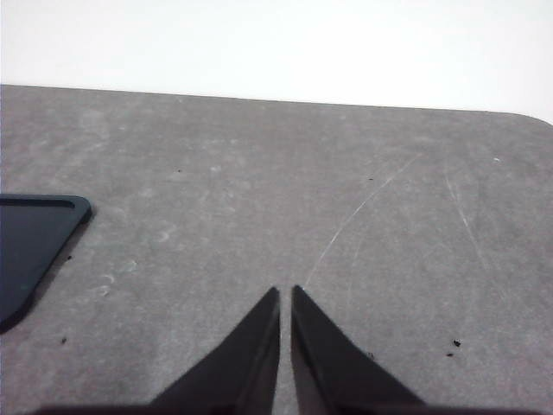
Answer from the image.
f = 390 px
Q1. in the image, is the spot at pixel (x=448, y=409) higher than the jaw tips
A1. no

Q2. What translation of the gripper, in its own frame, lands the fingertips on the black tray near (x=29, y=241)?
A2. left 0.209 metres, down 0.071 metres, forward 0.185 metres

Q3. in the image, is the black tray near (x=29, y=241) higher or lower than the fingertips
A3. higher

